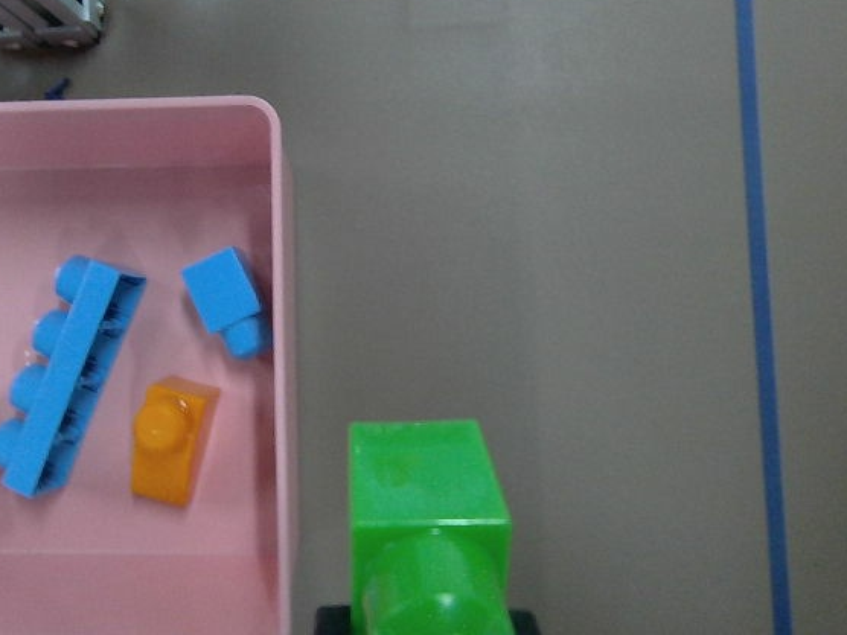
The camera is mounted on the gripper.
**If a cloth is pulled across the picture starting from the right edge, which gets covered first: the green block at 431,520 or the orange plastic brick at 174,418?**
the green block

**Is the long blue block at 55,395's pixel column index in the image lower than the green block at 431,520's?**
yes

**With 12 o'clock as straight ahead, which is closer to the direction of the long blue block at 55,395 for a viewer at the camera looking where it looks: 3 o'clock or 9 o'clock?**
9 o'clock

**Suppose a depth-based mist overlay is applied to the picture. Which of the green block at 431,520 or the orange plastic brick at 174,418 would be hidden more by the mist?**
the orange plastic brick

